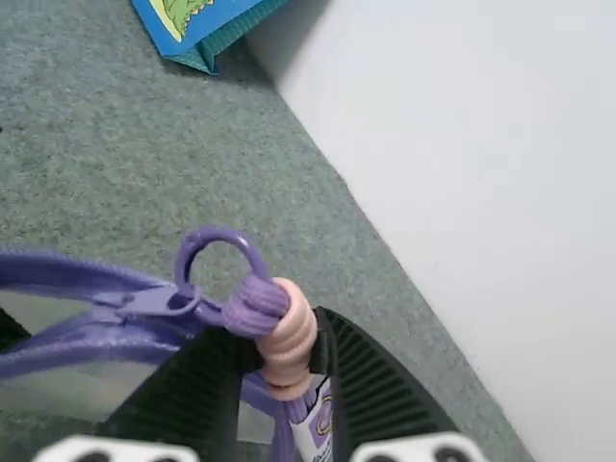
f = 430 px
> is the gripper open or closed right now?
it's closed around something with a pink and purple band.
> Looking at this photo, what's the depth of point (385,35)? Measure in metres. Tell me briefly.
Depth: 0.493 metres.
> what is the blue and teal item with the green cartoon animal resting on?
it's resting on the grey-green carpet.
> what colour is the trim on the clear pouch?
purple
